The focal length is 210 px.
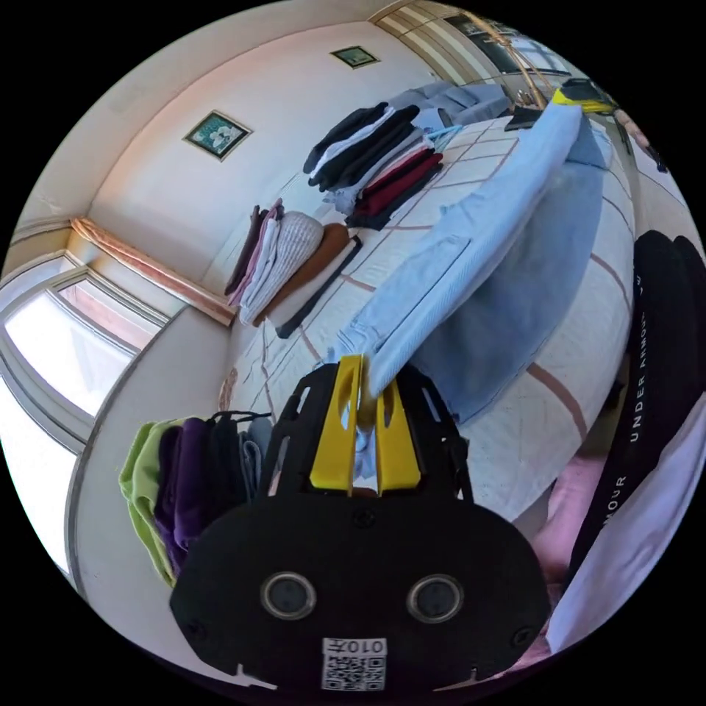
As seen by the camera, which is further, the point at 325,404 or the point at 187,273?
the point at 187,273

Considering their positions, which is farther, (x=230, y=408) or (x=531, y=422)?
(x=230, y=408)

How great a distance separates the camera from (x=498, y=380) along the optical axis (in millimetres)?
207

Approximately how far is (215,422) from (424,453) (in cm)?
45.8

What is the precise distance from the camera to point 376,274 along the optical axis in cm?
50.8

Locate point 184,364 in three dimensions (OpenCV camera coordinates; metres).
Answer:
(-1.330, 0.029, 1.286)

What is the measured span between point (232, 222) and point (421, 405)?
283.8 cm

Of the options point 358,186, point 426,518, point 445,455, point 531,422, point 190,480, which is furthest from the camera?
point 358,186

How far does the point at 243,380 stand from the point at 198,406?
59.1 cm

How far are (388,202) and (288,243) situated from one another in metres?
0.369

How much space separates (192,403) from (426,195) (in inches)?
65.73

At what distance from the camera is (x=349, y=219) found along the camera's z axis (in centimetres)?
78.8

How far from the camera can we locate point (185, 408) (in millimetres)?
1041

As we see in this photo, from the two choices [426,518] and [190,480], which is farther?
[190,480]

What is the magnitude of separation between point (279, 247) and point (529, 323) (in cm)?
63.4

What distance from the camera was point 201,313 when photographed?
1.880 m

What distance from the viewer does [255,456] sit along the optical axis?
34.7 cm

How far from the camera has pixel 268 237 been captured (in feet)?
1.688

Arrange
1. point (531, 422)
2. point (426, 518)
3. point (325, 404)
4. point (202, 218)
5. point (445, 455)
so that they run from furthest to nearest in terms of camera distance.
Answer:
point (202, 218) → point (531, 422) → point (325, 404) → point (445, 455) → point (426, 518)

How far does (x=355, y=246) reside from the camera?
0.636 meters

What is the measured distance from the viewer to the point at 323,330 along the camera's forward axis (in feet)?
1.853

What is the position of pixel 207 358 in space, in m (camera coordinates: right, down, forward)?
(-1.277, -0.018, 1.511)

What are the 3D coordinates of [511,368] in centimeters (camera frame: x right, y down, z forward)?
(18.5, 0.9, 20.1)
